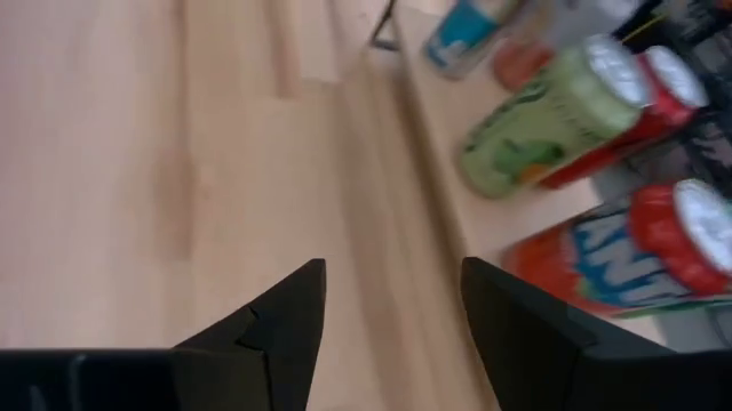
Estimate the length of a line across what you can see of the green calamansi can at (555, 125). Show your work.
Physical size ≈ 5.9 cm
Edge pixels: (529, 82), (575, 157)
Apparent size = sqrt((575 - 529)^2 + (157 - 82)^2) = 88 px
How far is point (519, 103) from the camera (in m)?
0.251
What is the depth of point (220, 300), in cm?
23.2
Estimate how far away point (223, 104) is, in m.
0.291
